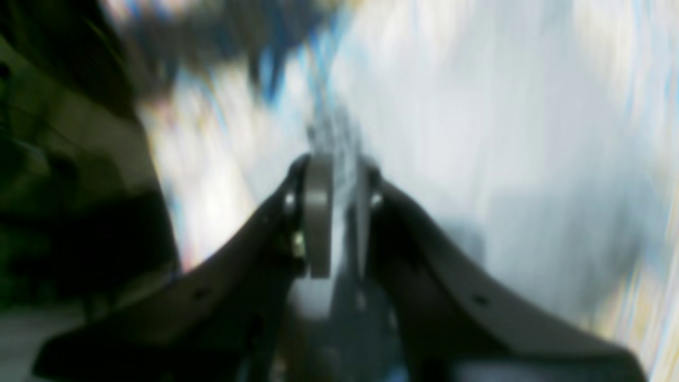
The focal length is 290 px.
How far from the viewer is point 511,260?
0.638 feet

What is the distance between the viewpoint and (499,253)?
0.640 feet

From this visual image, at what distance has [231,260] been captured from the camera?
68 mm

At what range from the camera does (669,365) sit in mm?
183

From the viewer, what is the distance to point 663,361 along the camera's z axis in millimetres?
184
